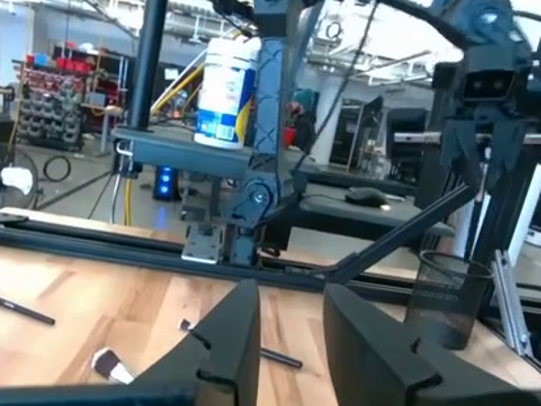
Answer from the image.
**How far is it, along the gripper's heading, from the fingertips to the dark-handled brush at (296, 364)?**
Approximately 25.0cm

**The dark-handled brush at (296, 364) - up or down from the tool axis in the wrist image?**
Down

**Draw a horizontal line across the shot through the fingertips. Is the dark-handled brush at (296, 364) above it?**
No

